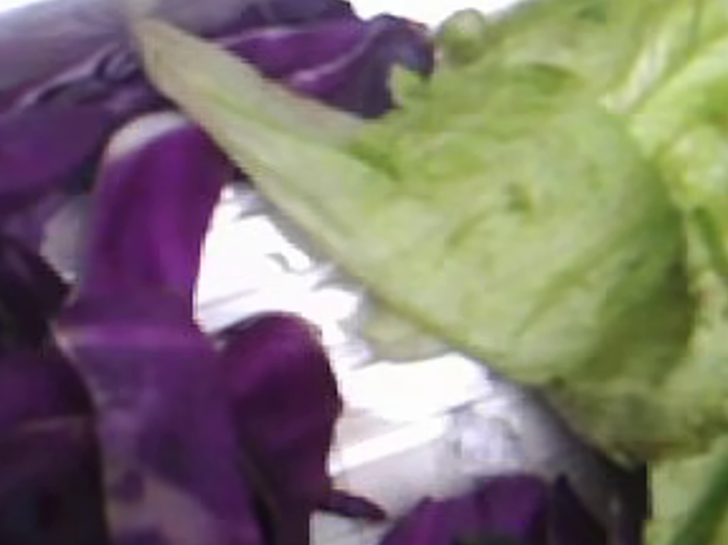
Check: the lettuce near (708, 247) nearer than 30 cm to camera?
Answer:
Yes.
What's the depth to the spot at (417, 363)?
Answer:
The spot at (417, 363) sits about 15.3 cm away.
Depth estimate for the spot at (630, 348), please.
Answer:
Around 13.8 cm.
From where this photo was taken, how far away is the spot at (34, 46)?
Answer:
12.0 cm or so.
